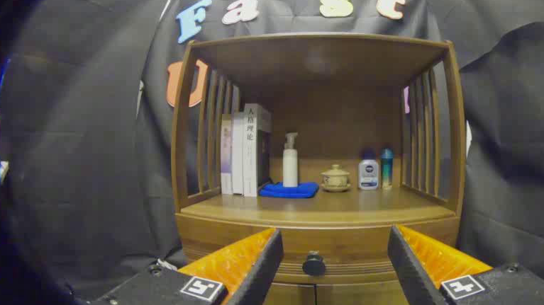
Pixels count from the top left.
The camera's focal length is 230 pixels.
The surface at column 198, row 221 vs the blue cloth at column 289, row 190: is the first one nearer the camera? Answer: Yes
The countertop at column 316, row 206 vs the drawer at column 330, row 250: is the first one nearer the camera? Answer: No
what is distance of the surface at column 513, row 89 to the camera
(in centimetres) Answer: Approx. 41 centimetres
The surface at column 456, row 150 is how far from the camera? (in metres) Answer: Approx. 0.31 metres
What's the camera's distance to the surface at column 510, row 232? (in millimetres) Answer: Approx. 411 millimetres
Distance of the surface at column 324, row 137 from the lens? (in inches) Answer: Approx. 28 inches
